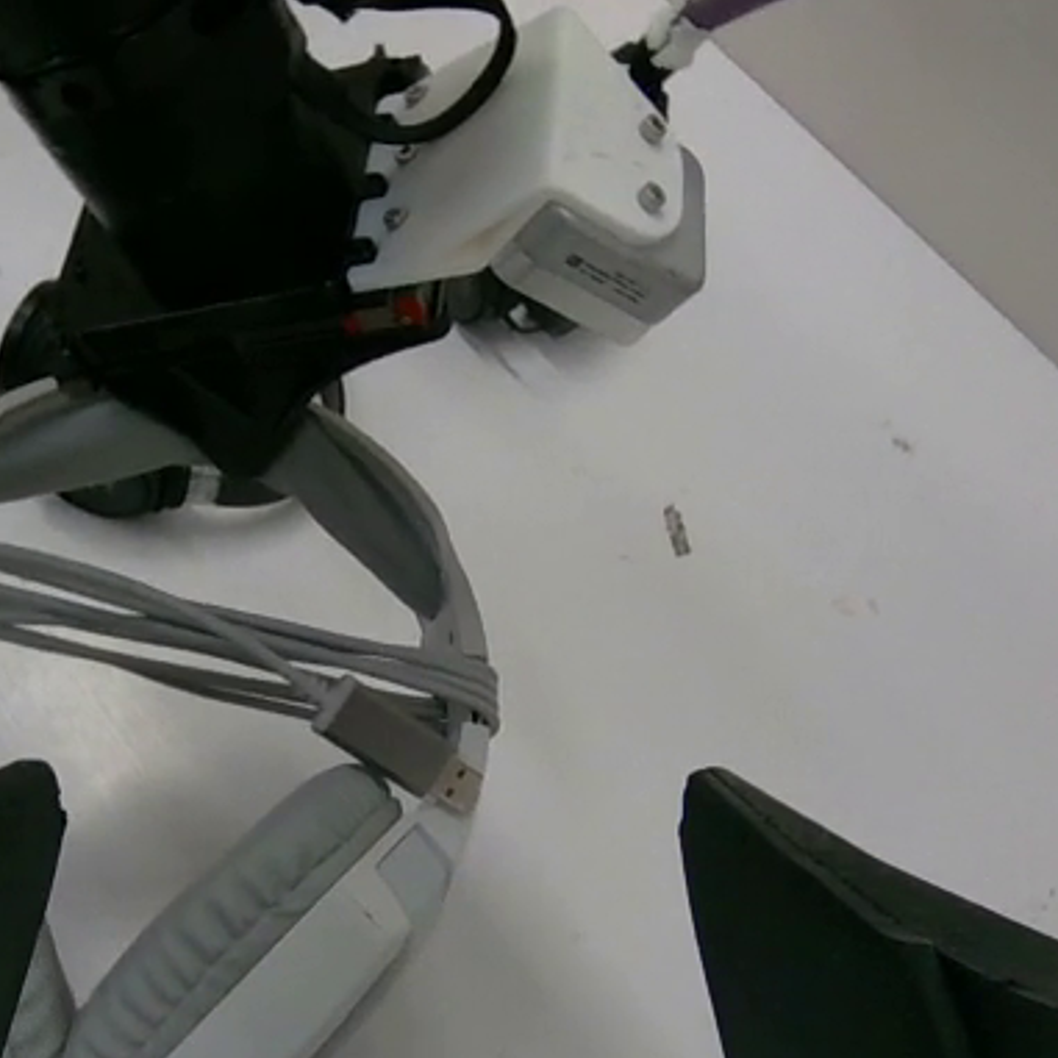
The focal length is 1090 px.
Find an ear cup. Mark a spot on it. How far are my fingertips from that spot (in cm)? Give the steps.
Where the fingertips would meet: pixel (364, 790), depth ≈ 14.9 cm
Ear cup: pixel (220, 928), depth ≈ 25.8 cm
Ahead = object depth − fingertip depth = 25.8 − 14.9 = 10.9 cm
Right of the fingertips ≈ -3.8 cm
Down from the fingertips ≈ 4.7 cm
Total distance = √(ahead² + right² + down²) = √(10.9² + (-3.8)² + 4.7²) = 12.5 cm
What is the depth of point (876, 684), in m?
0.573
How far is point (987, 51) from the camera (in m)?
0.635
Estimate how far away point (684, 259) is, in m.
0.227
